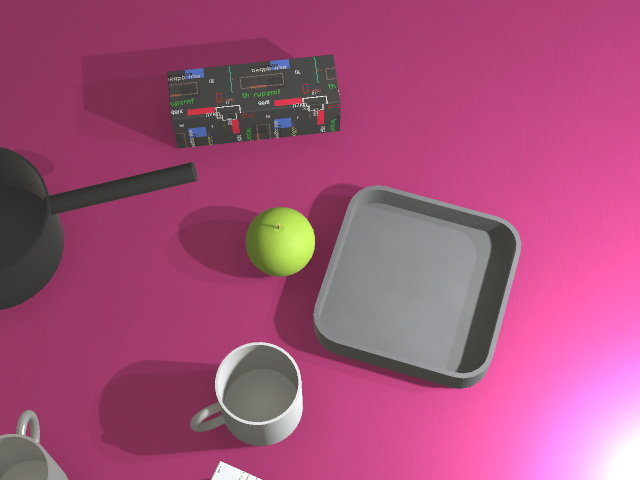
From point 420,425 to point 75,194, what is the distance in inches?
18.13

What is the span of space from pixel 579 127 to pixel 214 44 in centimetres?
47.3

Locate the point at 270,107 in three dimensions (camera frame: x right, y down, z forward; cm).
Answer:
(-5.8, -15.6, 139.7)

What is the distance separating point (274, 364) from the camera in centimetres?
131.1

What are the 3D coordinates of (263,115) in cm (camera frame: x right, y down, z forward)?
(-6.7, -14.8, 140.7)

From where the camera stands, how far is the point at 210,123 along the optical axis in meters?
1.41

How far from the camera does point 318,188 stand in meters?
1.43

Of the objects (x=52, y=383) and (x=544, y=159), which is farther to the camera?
(x=544, y=159)

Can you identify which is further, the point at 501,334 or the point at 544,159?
the point at 544,159

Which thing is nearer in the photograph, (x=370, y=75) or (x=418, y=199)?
(x=418, y=199)

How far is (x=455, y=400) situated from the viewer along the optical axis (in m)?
1.32

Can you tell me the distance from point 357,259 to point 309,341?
0.378 feet

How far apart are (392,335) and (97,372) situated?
0.34 m

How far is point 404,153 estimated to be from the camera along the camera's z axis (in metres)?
1.45

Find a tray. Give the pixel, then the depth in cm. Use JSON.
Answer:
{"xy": [417, 286], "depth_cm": 137.3}

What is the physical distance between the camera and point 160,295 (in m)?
1.37

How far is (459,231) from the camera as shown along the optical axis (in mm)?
1402

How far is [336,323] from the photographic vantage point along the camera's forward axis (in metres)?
1.35
